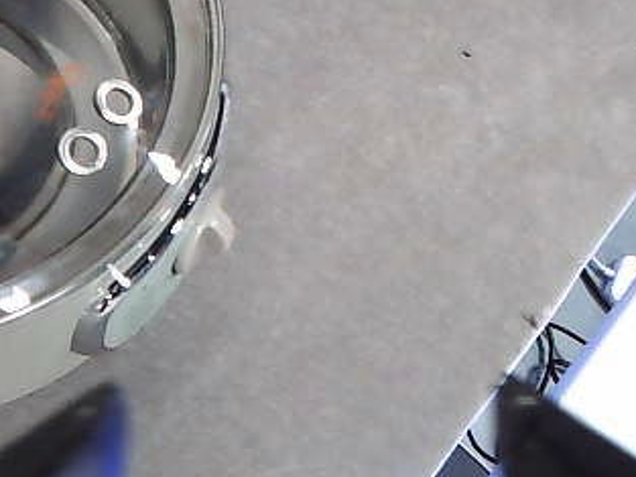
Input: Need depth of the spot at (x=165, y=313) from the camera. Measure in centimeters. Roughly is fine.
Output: It's about 44 centimeters away.
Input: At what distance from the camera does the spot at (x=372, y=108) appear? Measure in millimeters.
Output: Close to 511 millimeters.
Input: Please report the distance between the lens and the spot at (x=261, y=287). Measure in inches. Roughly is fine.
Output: Around 18 inches.
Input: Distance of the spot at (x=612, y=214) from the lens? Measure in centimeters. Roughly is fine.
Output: 52 centimeters, roughly.
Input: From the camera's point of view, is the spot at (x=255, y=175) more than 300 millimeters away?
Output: Yes
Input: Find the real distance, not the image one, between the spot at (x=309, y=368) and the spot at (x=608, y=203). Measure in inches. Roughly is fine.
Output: Best guess: 8 inches.
